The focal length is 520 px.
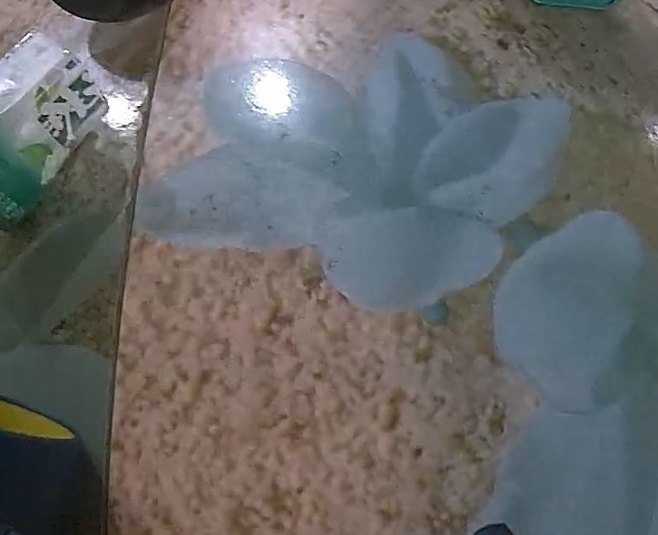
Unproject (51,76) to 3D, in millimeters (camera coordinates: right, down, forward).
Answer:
(-112, -87, 189)

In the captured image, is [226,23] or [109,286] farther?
[226,23]

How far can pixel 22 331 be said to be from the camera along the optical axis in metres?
0.20

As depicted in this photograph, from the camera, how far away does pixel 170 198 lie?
0.22 meters

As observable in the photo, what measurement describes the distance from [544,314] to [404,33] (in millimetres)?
160

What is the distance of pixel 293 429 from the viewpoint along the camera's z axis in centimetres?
17.9

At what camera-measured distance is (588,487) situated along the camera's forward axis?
0.17m

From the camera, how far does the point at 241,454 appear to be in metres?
0.18

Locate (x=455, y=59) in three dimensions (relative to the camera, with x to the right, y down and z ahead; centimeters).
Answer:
(6.6, -10.8, 24.7)

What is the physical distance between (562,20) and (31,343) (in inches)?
12.93

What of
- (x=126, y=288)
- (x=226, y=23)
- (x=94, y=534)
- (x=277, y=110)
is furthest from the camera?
(x=226, y=23)

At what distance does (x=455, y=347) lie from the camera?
18.8 centimetres

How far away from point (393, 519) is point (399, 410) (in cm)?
3.9

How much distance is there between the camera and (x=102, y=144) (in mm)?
239

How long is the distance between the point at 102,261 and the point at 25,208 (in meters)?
0.04

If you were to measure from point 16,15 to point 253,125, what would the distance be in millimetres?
239

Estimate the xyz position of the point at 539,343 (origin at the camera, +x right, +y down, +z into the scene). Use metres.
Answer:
(0.081, 0.025, 0.188)

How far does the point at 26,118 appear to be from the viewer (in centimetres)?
18.6

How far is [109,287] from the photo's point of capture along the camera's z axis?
206 millimetres

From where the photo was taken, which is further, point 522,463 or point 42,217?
point 42,217

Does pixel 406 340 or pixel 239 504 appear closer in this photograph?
pixel 239 504

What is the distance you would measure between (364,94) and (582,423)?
0.556 ft

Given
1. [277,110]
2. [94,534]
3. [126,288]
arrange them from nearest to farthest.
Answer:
[94,534], [126,288], [277,110]
